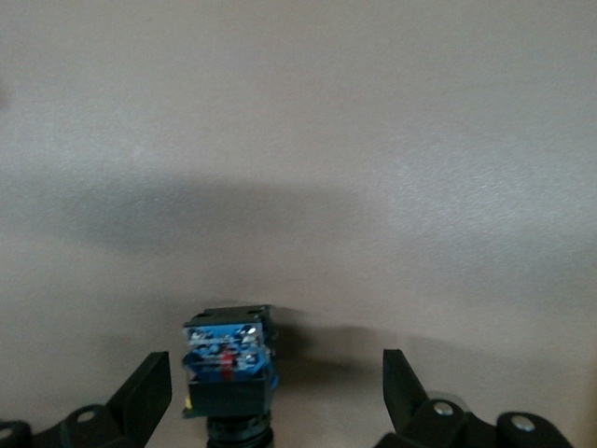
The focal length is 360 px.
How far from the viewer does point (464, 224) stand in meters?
0.167

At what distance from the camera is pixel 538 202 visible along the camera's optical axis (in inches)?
6.47

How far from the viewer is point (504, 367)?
0.169 m

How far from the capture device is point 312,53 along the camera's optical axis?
6.61 inches

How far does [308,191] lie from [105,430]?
118 millimetres

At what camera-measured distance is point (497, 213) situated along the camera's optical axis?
16.6cm

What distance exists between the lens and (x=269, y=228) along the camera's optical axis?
173 millimetres

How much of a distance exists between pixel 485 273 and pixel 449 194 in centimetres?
4.0

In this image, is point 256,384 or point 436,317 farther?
point 436,317

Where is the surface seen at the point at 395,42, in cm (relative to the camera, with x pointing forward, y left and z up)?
(16.5, -4.3, 8.4)

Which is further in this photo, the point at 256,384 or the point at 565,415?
the point at 565,415

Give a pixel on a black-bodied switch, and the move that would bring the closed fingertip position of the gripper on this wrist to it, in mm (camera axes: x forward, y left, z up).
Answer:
(229, 373), offset (-22, 17, 1)

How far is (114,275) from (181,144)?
7.4 centimetres

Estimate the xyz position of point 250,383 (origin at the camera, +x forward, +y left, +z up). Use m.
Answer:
(0.141, 0.020, -0.062)

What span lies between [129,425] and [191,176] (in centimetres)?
10.6

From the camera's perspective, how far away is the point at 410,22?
16.4 cm

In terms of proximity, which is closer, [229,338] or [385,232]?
[229,338]

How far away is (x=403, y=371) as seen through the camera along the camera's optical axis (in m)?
0.128
